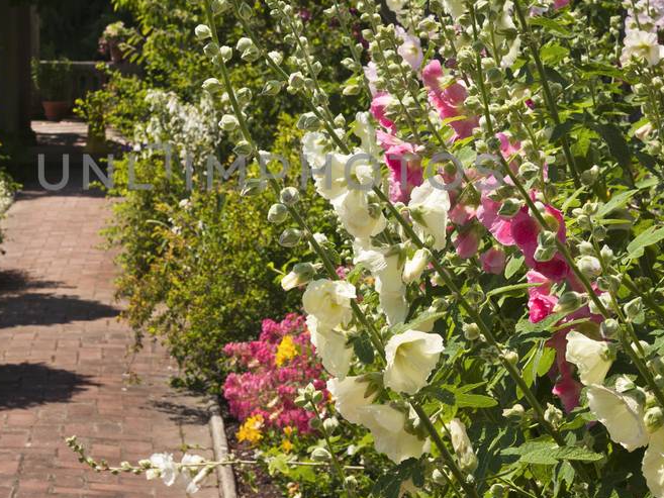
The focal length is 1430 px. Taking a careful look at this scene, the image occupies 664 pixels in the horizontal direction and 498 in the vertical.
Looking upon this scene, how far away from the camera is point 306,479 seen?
10.9ft

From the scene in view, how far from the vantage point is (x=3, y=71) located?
1992 centimetres

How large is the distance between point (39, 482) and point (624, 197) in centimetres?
425

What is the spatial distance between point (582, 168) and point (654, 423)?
0.95 metres

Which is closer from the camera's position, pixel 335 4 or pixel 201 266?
pixel 335 4

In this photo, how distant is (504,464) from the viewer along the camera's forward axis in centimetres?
214

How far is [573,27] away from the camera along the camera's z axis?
10.3 ft

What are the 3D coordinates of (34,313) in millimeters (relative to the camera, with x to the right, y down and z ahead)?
(-2102, 458, 10082)

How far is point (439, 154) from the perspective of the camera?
228cm

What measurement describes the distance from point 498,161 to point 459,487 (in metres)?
0.49

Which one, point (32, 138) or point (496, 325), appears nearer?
point (496, 325)

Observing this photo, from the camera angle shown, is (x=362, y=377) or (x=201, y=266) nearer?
(x=362, y=377)

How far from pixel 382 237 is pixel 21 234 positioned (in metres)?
12.2

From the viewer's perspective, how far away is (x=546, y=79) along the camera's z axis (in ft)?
8.62

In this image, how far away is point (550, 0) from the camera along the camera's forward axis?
11.3 feet

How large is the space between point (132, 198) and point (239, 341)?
2.17 meters

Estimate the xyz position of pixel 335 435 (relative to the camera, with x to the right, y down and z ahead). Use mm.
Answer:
(5, 394, 3058)

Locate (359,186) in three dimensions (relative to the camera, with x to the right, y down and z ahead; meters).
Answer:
(0.04, -0.09, 2.01)

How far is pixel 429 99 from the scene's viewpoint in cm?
266

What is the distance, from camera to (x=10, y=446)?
6.52 metres

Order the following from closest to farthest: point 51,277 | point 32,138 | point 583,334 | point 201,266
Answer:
point 583,334 < point 201,266 < point 51,277 < point 32,138

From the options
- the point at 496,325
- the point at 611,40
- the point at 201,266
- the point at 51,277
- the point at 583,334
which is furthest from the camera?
the point at 51,277

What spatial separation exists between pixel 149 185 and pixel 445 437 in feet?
21.8
